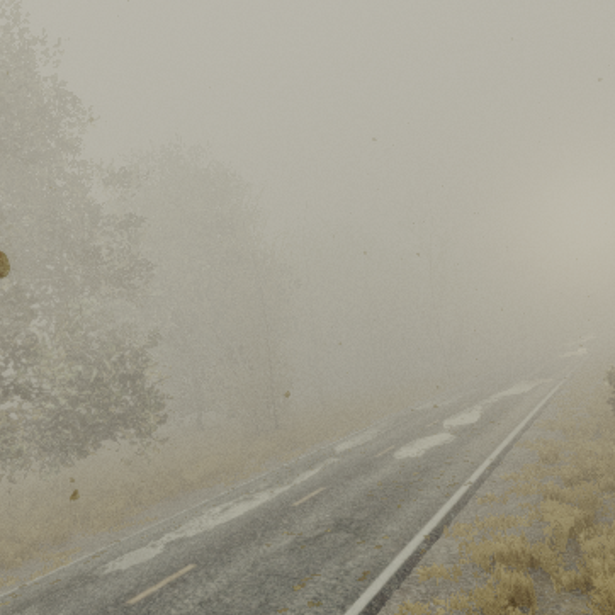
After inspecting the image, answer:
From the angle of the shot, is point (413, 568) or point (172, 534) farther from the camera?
point (172, 534)

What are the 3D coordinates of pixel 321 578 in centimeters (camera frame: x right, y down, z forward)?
(23, 428, 842)

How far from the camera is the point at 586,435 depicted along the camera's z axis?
1609 centimetres

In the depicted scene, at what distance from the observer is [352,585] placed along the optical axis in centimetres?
807

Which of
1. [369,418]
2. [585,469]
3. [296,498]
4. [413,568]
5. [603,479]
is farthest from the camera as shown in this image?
[369,418]

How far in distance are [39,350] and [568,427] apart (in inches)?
630

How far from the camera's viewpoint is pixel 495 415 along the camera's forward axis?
71.1ft

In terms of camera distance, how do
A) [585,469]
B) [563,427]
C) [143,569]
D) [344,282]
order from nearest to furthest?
[143,569]
[585,469]
[563,427]
[344,282]

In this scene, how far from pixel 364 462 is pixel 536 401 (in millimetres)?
11377

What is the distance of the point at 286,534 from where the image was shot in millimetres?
10737

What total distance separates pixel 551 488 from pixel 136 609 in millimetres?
7978

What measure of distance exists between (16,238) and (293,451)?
13196 millimetres

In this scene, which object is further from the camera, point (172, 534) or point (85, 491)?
point (85, 491)

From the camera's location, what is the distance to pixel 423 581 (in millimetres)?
8135

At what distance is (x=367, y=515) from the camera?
11.2m

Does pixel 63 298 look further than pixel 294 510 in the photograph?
Yes

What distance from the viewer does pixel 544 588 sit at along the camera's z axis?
7.39 meters

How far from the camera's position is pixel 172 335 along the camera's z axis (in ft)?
103

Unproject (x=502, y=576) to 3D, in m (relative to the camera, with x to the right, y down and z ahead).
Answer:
(2.59, 3.61, 7.16)

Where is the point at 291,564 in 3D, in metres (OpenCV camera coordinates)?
(-0.27, 4.40, 9.12)

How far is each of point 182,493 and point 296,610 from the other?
11230 mm

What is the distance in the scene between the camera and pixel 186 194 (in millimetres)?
31723
